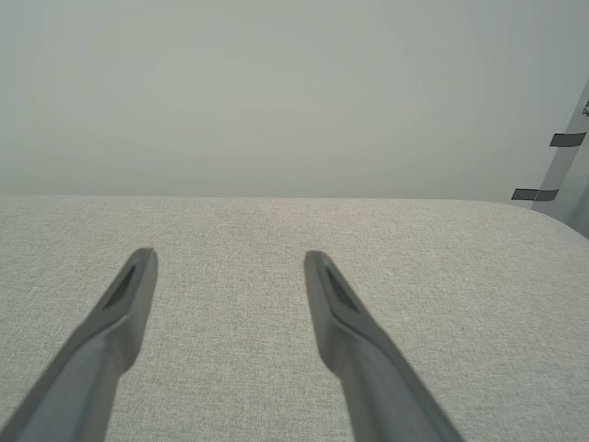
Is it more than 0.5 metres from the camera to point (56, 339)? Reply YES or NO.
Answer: NO
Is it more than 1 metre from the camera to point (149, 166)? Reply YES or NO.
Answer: NO
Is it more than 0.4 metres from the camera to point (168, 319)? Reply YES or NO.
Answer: NO
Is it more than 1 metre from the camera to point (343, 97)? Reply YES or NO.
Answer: NO
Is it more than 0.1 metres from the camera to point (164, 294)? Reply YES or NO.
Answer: YES
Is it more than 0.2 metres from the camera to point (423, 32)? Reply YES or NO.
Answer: YES
